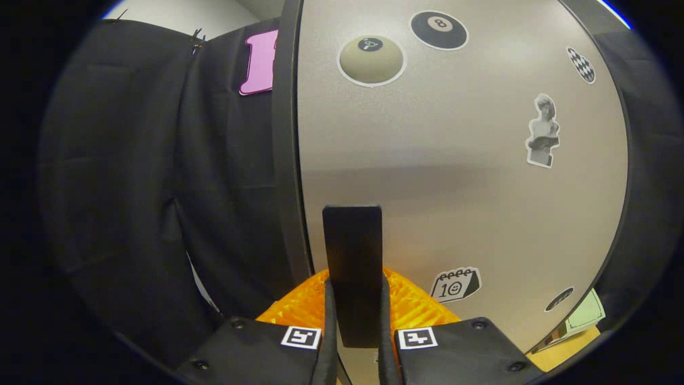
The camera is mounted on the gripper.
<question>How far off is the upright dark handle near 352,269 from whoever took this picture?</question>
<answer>approx. 10.9 centimetres</answer>
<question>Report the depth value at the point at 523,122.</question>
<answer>approx. 11.1 centimetres</answer>
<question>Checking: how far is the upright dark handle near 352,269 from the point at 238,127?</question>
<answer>approx. 88.7 centimetres</answer>
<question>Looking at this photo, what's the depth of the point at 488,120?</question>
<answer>approx. 11.7 centimetres</answer>
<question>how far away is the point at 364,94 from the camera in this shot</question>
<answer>approx. 12.7 centimetres</answer>
